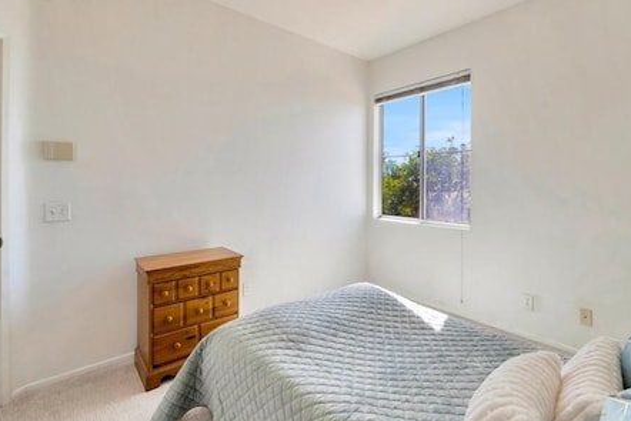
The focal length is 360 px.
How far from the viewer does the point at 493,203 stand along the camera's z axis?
2.77 metres

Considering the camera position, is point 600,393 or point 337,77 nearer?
point 600,393

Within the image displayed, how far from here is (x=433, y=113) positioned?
131 inches

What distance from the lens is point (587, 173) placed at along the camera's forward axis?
222 cm

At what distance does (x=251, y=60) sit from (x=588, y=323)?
3.14 m

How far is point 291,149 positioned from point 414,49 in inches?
59.0

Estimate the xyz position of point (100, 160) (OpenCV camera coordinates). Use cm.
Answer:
(-133, -32, 240)

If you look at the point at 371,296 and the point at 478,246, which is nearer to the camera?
the point at 371,296

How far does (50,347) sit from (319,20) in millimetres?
2906

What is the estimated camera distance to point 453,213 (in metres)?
3.17

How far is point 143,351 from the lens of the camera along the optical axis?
242 centimetres

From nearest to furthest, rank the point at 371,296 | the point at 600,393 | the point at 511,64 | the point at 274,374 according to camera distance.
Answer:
the point at 600,393
the point at 274,374
the point at 371,296
the point at 511,64

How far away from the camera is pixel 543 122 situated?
7.94 ft

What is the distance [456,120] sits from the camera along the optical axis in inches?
122

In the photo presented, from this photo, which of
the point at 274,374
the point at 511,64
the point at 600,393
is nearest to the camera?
the point at 600,393

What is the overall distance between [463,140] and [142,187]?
255 cm

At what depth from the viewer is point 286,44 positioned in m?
3.17

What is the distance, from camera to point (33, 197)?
7.24 feet

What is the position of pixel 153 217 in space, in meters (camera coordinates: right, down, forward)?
(-1.10, 0.04, 2.63)

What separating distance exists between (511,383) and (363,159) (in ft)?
10.1

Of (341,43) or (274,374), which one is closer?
(274,374)

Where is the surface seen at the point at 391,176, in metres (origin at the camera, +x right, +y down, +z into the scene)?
(0.83, -0.37, 3.79)

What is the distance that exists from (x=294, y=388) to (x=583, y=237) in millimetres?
2145
